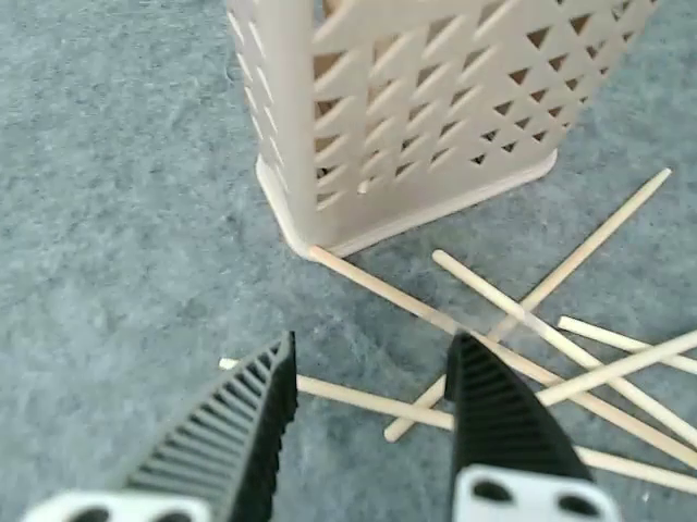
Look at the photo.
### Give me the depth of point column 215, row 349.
approx. 7.7 inches

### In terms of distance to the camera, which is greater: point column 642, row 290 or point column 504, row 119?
point column 642, row 290

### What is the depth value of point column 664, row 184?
approx. 8.9 inches

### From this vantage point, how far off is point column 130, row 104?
approx. 9.8 inches

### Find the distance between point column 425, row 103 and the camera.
approx. 5.9 inches

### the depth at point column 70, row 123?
approx. 9.6 inches

